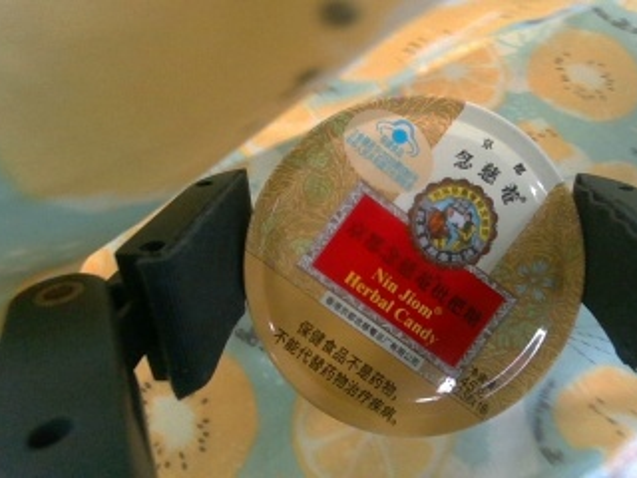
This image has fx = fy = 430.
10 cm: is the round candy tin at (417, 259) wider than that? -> No.
